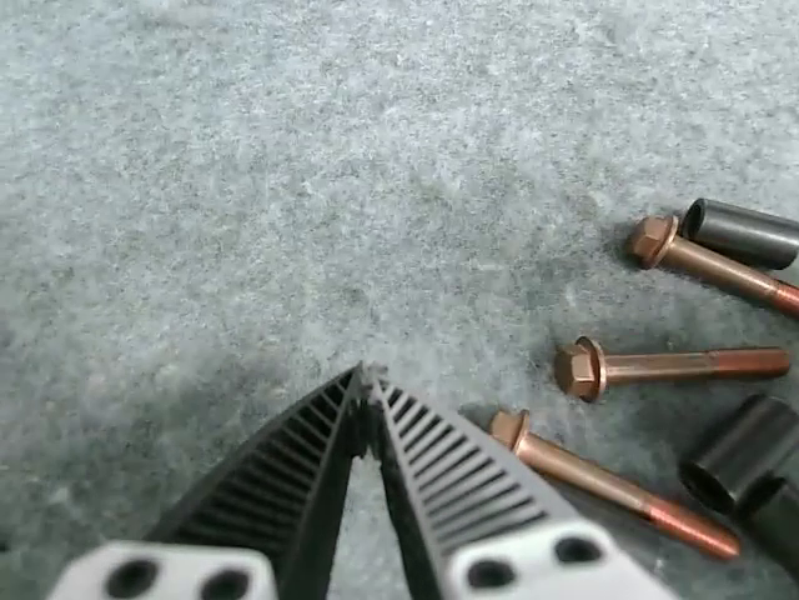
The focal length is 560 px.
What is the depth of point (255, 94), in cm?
23.0
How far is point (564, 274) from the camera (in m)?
0.194
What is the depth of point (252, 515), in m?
0.086
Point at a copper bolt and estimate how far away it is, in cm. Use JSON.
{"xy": [544, 456], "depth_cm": 15.5}
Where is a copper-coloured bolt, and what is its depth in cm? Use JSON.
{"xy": [656, 243], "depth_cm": 18.6}
